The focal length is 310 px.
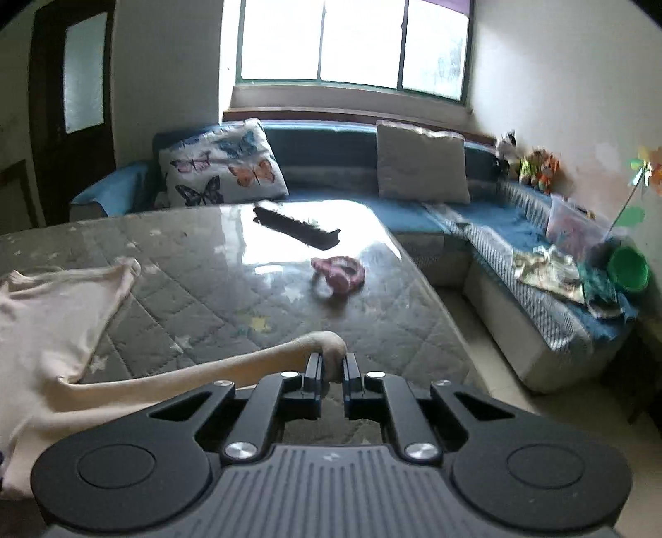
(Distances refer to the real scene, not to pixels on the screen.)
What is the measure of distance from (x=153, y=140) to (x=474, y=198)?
209.6cm

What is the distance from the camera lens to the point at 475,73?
2059 mm

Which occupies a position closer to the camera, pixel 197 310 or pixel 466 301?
pixel 197 310

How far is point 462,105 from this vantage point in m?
2.307

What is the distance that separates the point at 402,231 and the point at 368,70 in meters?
1.789

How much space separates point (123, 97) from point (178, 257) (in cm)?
193.1

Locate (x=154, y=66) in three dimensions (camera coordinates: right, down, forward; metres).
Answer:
(-1.102, -1.386, 1.318)

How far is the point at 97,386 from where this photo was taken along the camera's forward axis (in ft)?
0.520

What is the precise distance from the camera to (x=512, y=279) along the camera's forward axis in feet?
3.505

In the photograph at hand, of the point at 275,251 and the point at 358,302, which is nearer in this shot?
the point at 358,302

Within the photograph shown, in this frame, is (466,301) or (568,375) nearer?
(568,375)

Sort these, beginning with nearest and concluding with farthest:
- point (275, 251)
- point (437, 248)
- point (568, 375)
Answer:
point (275, 251) → point (568, 375) → point (437, 248)

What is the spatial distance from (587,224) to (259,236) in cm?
149.8

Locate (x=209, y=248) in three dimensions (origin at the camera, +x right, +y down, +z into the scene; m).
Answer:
(-0.172, -0.057, 0.411)

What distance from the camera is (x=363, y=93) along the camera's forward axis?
84.39 inches

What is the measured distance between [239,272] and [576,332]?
105.1cm

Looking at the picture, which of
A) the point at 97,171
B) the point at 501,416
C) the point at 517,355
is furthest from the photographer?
the point at 97,171

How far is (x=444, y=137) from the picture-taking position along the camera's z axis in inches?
65.07

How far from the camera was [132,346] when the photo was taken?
24.7 centimetres

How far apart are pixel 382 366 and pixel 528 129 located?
7.460 ft

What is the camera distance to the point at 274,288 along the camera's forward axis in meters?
0.342

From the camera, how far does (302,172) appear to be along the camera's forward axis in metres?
1.734

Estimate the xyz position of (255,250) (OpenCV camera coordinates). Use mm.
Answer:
(-103, -52, 412)
